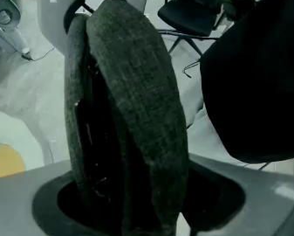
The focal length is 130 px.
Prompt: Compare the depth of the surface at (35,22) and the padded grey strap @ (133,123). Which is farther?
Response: the surface at (35,22)

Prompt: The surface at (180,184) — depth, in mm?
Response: 76mm

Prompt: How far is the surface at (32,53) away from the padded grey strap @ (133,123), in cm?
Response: 193cm

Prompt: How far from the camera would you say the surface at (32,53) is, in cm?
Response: 116cm

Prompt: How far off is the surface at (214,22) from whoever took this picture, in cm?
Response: 93cm

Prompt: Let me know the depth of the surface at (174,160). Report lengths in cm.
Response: 7cm

